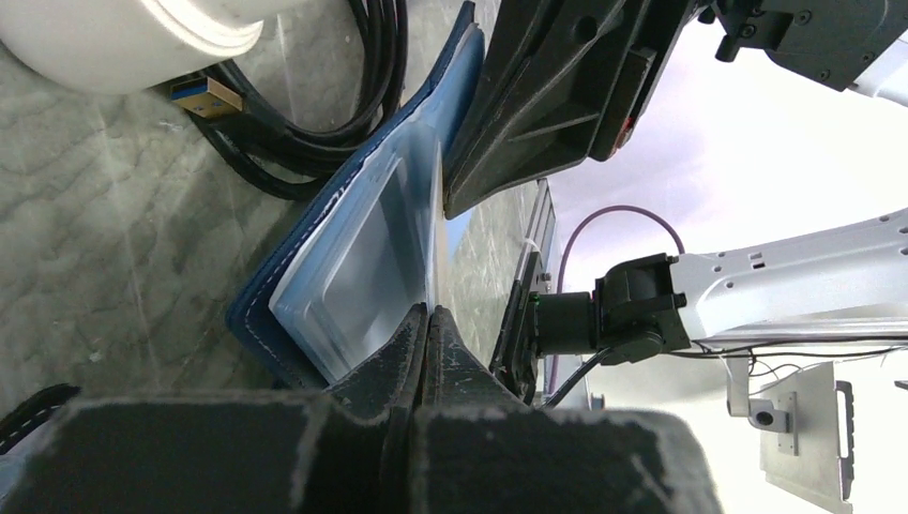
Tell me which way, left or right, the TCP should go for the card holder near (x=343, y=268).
That's left.
